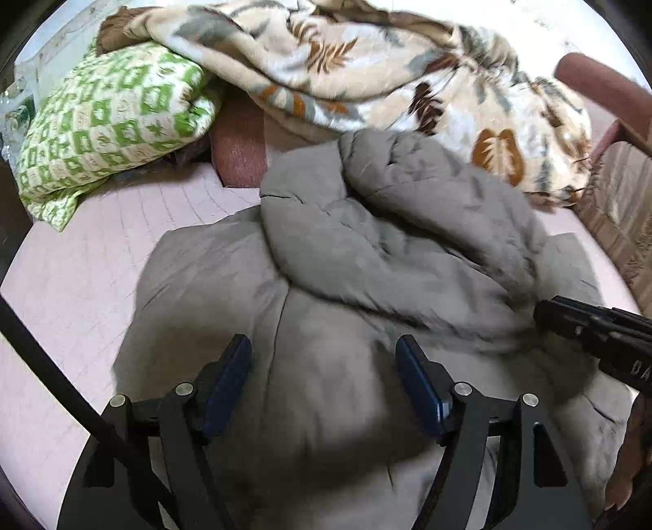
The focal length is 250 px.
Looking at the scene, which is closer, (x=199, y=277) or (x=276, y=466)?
(x=276, y=466)

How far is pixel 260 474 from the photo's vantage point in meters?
0.081

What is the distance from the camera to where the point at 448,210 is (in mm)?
145

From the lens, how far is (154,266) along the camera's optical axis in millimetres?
171

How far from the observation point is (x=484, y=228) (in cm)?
14.2

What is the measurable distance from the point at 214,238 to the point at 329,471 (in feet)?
0.561

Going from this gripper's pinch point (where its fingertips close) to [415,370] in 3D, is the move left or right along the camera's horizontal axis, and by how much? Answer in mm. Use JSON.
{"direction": "right", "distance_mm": 35}

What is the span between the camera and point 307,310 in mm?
138

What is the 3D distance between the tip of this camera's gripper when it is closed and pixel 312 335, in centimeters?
0.8

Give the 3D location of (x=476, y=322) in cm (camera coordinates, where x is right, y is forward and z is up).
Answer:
(8.8, 12.4, -2.9)

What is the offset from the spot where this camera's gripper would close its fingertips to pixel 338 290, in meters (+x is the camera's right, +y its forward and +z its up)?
(0.008, 0.008, 0.025)

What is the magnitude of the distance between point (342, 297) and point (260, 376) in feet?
0.199

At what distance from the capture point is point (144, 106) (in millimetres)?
188

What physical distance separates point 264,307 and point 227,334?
2.7cm

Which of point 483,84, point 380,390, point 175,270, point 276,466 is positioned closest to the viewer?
point 276,466

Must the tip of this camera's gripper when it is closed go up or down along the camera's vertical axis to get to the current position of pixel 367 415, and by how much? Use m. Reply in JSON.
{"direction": "down", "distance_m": 0.031}

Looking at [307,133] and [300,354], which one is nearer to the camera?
[300,354]

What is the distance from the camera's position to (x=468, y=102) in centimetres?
28.4

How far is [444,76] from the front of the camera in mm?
270

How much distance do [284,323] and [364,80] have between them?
327 millimetres

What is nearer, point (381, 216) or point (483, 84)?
point (381, 216)

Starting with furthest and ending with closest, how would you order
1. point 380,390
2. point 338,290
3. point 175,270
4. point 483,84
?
1. point 483,84
2. point 175,270
3. point 338,290
4. point 380,390

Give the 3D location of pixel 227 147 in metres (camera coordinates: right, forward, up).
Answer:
(-0.150, 0.334, 0.194)

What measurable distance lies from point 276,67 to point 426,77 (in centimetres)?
21.9

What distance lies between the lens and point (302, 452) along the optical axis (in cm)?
9.0

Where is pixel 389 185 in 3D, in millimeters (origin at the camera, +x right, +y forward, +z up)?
(44, 160, 59)

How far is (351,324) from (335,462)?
0.233ft
